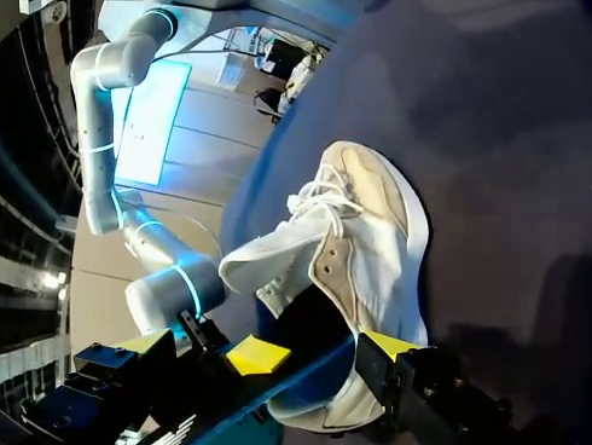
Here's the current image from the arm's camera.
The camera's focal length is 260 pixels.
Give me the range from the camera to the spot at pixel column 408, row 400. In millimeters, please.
around 57mm
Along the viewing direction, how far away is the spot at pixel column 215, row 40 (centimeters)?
around 221.7cm
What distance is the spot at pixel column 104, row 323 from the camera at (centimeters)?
around 164.5cm
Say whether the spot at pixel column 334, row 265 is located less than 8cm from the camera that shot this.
nope
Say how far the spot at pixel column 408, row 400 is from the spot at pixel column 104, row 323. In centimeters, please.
around 246.6cm
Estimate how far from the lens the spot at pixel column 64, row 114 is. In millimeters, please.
around 3508mm
